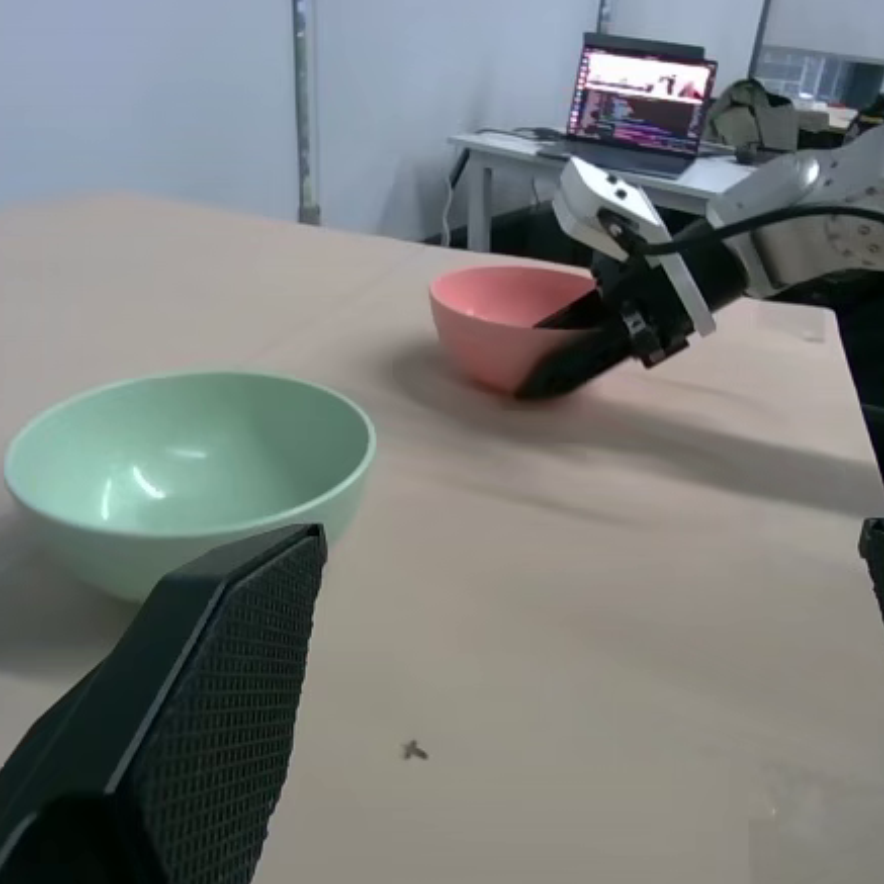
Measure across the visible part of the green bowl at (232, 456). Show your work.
Actual span ≈ 12.7 cm
Opposite edges: (31, 523), (365, 413)
Span in pixels = √((365 − 31)² + (523 − 413)²) = 352 px
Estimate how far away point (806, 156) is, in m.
0.405
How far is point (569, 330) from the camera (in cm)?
45.6
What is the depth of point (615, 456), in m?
0.434
